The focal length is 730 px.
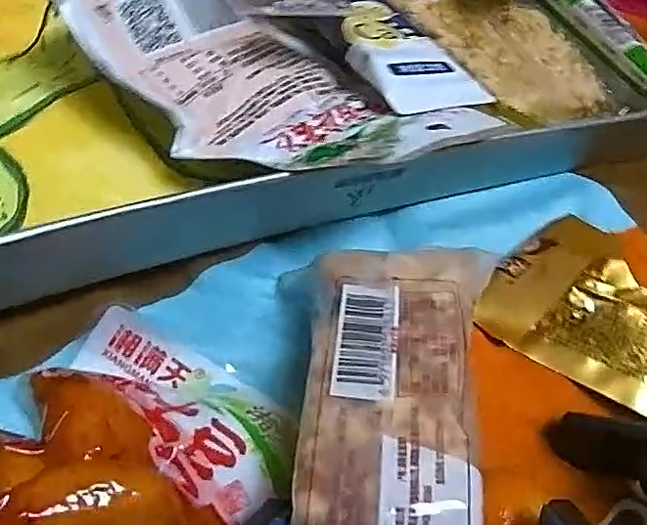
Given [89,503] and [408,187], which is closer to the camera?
[89,503]

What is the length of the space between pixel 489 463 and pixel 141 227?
0.11 metres

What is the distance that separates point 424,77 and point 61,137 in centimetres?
12.5

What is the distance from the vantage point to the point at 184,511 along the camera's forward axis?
150mm

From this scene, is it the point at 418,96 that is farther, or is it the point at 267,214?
the point at 418,96

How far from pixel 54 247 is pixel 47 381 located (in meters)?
0.03

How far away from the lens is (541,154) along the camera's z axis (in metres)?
0.25

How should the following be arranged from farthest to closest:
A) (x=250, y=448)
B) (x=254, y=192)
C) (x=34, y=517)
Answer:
(x=254, y=192) > (x=250, y=448) > (x=34, y=517)

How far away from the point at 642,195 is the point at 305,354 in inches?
6.43

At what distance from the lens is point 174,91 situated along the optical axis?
221mm

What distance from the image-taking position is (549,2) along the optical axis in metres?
0.31

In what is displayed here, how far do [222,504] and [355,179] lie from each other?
0.321 ft

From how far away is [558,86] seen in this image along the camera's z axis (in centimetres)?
28.5

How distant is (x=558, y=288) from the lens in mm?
216

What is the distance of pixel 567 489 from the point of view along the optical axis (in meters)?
0.18

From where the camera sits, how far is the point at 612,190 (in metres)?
0.27

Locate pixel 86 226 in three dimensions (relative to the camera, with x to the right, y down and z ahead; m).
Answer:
(-0.057, -0.009, 0.167)

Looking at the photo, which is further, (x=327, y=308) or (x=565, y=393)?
(x=565, y=393)

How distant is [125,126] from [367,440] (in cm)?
13.8

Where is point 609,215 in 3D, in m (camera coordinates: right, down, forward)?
(0.106, -0.019, 0.257)

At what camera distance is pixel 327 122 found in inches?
9.23

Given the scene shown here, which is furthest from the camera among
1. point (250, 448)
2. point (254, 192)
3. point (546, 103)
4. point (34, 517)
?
point (546, 103)

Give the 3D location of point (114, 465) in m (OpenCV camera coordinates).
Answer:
(-0.046, 0.042, 0.147)
